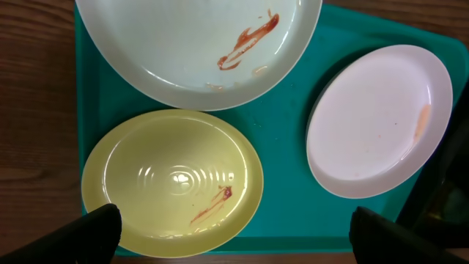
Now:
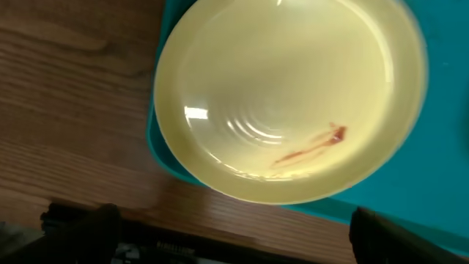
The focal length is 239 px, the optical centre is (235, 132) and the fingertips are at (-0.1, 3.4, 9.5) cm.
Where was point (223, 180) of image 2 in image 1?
[155, 245]
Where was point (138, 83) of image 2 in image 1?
[73, 192]
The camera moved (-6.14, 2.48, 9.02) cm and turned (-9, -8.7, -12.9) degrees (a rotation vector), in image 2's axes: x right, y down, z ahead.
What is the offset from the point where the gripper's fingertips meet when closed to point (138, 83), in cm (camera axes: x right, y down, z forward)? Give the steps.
In image 1: (73, 192)
Lens distortion: small
Without the rotation = (73, 192) rotated by (9, 8.7, 12.9) degrees = (119, 120)
Disparity in y = 120 - 83 = 37 px
Pixels from centre = 120 - 132 = -12 px
Depth = (focal length × move down - pixels from centre × move ahead) / disparity = (239 × 2.48 - (-12) × 9.02) / 37 = (592.72 - (-108.24)) / 37 = 700.96 / 37 = 18.9 cm
Right of the camera = (x - centre x) × depth / focal length = (138 - 235) × 18.9 / 239 = -7.7 cm
Down from the camera = (y - centre y) × depth / focal length = (83 - 132) × 18.9 / 239 = -3.9 cm
From the fingertips = (right, down, depth) - fingertips = (-7.7, -3.9, 18.9) - (-0.1, 3.4, 9.5) = (-7.6, -7.3, 9.4) cm
Between the fingers? no
